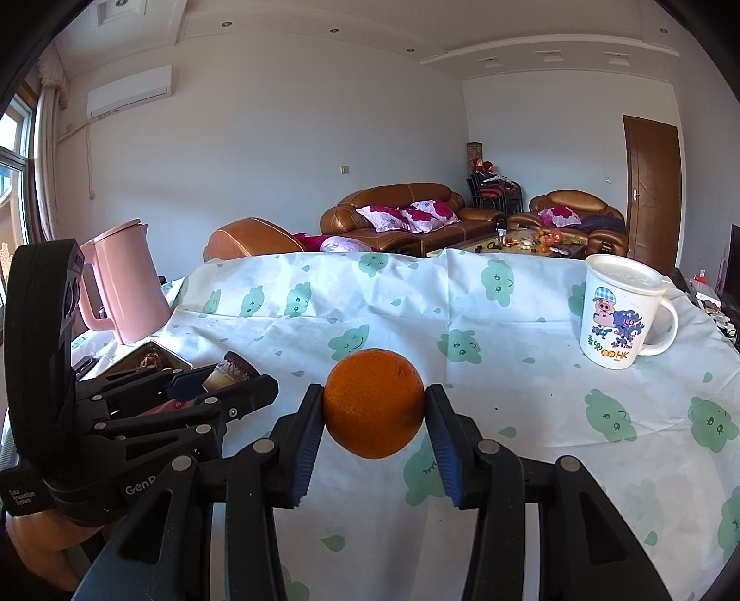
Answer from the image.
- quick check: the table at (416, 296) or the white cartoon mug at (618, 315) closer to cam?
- The closer one is the white cartoon mug.
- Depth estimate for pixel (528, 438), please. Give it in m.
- Maybe 0.170 m.
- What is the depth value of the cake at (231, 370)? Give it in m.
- Estimated at 0.150 m.
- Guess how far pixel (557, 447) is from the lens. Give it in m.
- Looks like 0.157 m.
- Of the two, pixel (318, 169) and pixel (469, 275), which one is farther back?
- I think pixel (318, 169).
